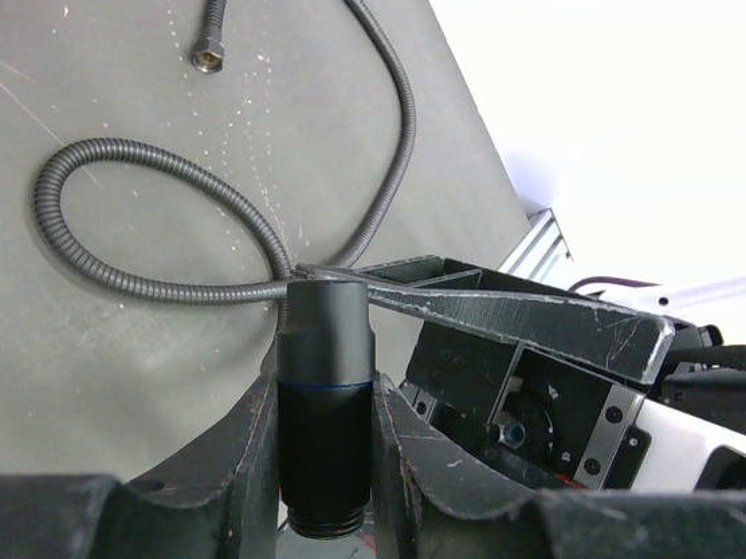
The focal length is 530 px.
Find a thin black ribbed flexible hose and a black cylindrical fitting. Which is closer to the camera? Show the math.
Thin black ribbed flexible hose: at (77, 154), depth ≈ 32.1 cm
Black cylindrical fitting: at (326, 369), depth ≈ 12.4 cm
Depths: 12.4 < 32.1
Closer: black cylindrical fitting
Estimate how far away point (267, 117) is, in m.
0.44
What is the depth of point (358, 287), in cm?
12.7
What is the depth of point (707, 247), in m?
0.68
